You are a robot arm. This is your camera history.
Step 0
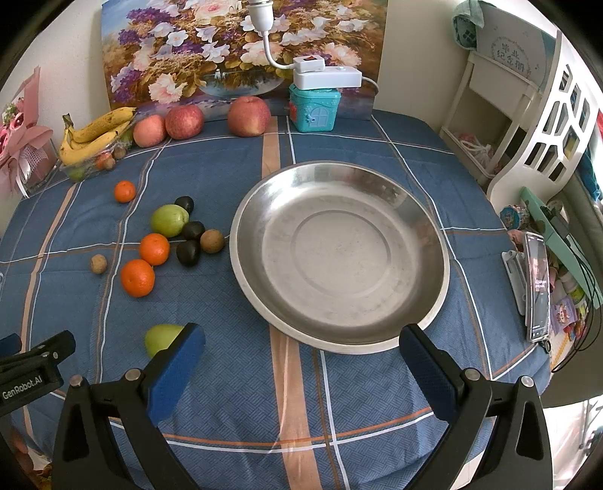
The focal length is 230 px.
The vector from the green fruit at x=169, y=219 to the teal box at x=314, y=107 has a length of 30.3 cm.
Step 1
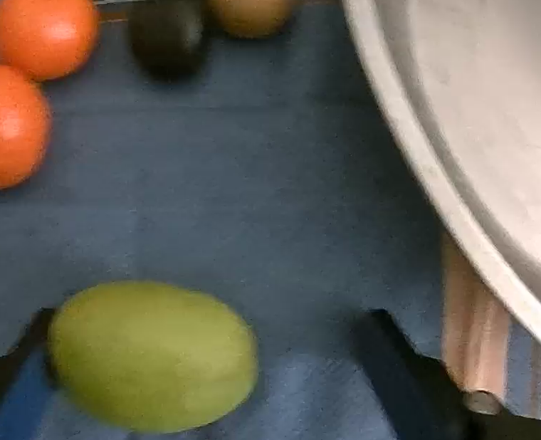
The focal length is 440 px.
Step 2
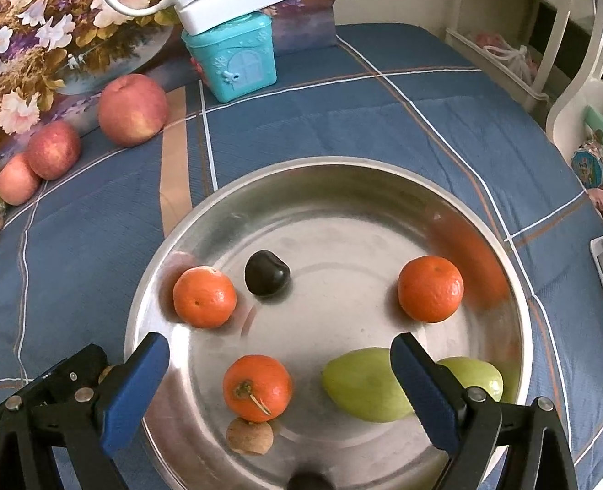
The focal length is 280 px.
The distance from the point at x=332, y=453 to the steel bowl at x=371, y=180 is 17.0 cm.
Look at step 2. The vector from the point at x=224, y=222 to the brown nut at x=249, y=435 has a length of 12.7 cm.
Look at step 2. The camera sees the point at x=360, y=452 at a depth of 12.7 cm.
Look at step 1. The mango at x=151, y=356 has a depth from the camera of 9.9 cm.
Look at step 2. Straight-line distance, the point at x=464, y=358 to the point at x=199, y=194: 20.7 cm.
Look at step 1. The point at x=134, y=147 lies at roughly 13.8 cm from the camera.
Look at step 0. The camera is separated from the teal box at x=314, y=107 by 34.2 cm.
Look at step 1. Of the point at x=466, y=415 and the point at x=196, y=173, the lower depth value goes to the point at x=466, y=415.
